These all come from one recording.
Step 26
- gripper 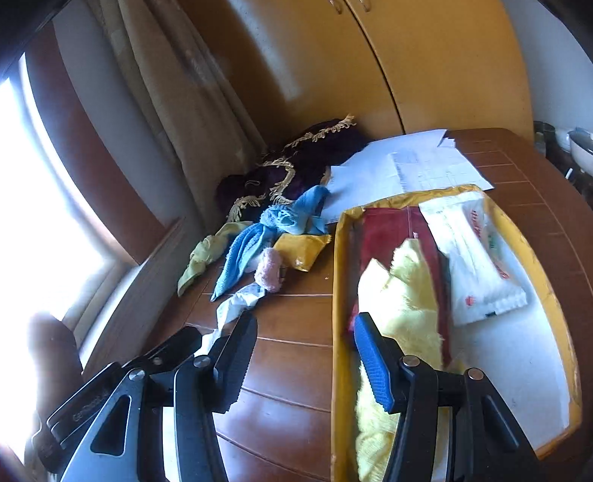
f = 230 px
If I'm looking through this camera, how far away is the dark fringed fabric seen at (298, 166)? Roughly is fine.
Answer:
approximately 0.49 m
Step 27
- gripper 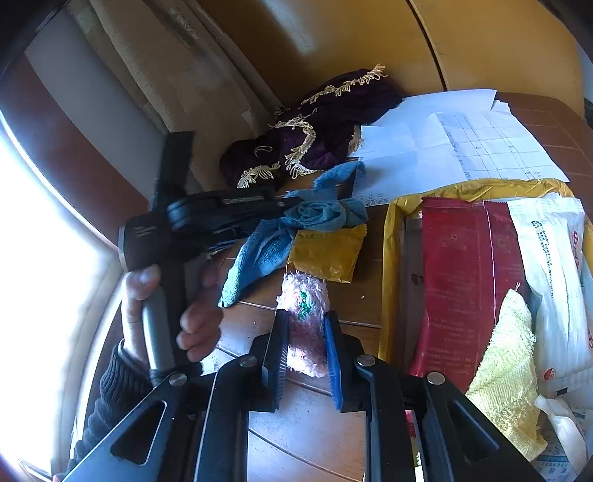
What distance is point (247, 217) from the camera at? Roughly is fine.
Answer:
approximately 0.17 m
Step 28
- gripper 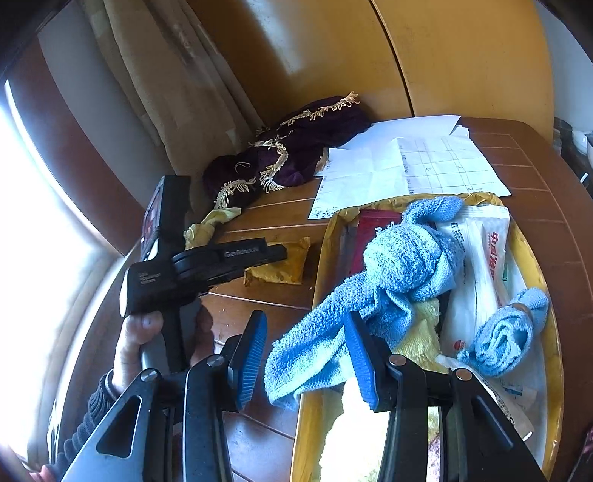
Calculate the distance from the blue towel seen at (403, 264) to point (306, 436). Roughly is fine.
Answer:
approximately 0.13 m
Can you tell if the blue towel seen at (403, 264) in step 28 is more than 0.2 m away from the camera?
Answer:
nope
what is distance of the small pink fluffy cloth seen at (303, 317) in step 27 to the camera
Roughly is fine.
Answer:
approximately 0.11 m
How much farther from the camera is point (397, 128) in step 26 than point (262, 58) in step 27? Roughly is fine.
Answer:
0.09 m
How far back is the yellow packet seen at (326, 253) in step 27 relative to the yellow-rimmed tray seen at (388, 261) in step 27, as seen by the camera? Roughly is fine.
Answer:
approximately 0.07 m
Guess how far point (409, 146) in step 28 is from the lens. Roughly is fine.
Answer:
approximately 0.36 m
